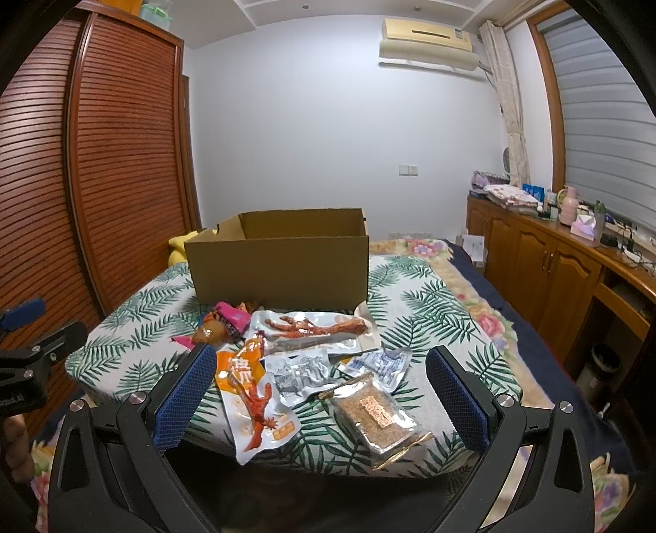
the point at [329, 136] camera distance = 1.91m
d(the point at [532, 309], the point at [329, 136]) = 1.99m
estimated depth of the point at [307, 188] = 2.12m
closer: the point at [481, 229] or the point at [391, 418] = the point at [391, 418]
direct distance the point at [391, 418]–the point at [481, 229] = 2.10m
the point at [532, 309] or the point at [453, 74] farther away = the point at [453, 74]
